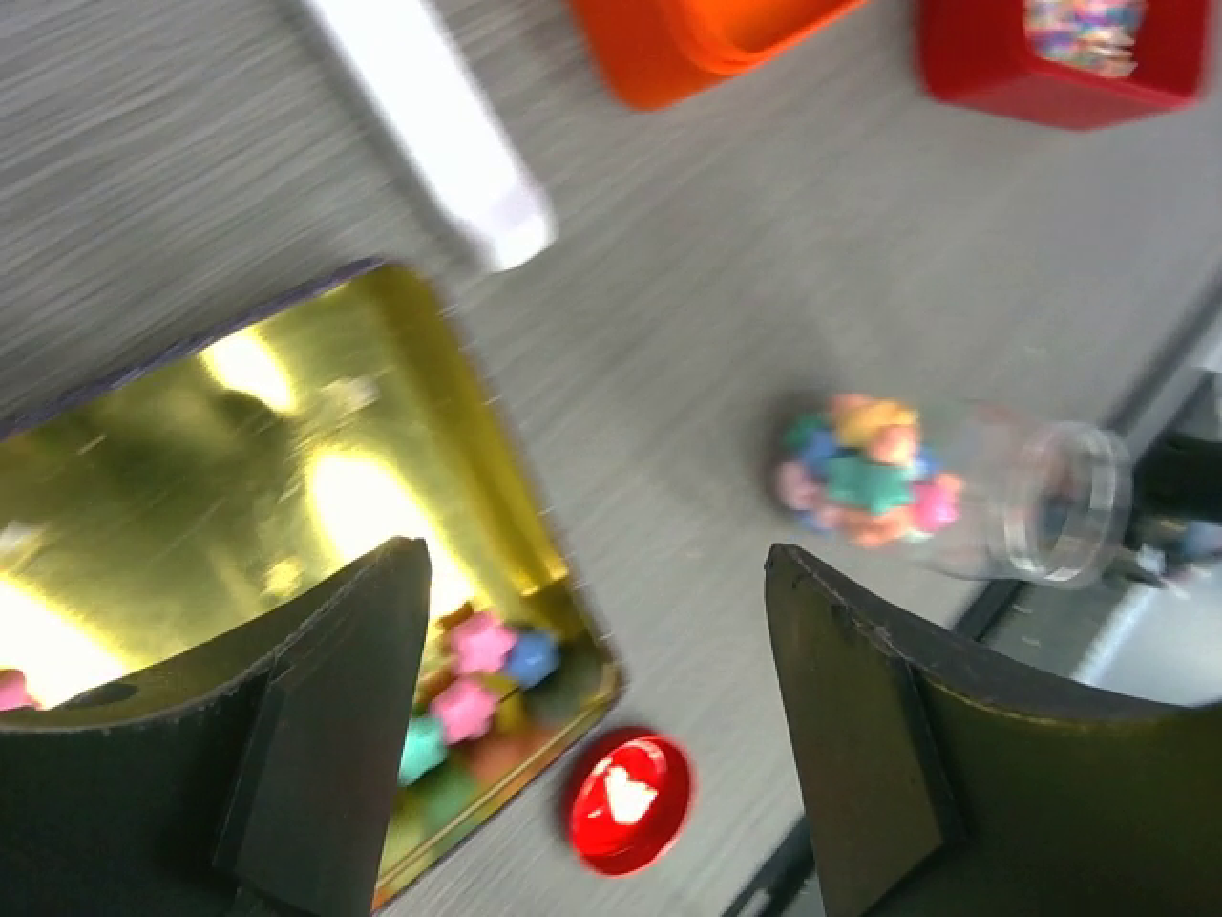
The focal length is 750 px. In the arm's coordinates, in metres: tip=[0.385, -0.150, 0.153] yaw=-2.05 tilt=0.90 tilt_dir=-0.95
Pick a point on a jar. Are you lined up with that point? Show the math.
Jar: at (974, 491)
Spot straight below the gripper: (407, 479)
Gap right in the image ≈ 0.188 m
Gap up in the image ≈ -0.007 m
Image right, in the arm's axes = (cos(yaw), sin(yaw)) = (cos(-2.05), sin(-2.05)) = (-0.461, -0.887)
Image up, in the arm's axes = (-sin(yaw), cos(yaw)) = (0.887, -0.461)
Move = gap right × image right + gap up × image up = 0.188 × (-0.461, -0.887) + (-0.007) × (0.887, -0.461) = (-0.093, -0.164) m
Goal = tip + move = (0.385, -0.150) + (-0.093, -0.164) = (0.292, -0.314) m
Distance to move = √((-0.093)² + (-0.164)²) = 0.189 m
Lined up (within 0.02 m)? 0.189 ≥ 0.02, so no
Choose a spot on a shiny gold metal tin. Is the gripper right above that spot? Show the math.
Shiny gold metal tin: at (184, 495)
Spot straight below the gripper: (407, 479)
Gap right in the image ≈ -0.069 m
Gap up in the image ≈ -0.001 m
Image right, in the arm's axes = (cos(yaw), sin(yaw)) = (cos(-2.05), sin(-2.05)) = (-0.461, -0.887)
Image up, in the arm's axes = (-sin(yaw), cos(yaw)) = (0.887, -0.461)
Move = gap right × image right + gap up × image up = -0.069 × (-0.461, -0.887) + (-0.001) × (0.887, -0.461) = (0.031, 0.062) m
Goal = tip + move = (0.385, -0.150) + (0.031, 0.062) = (0.416, -0.088) m
Distance to move = √(0.031² + 0.062²) = 0.069 m
Lined up (within 0.02 m)? 0.069 ≥ 0.02, so no
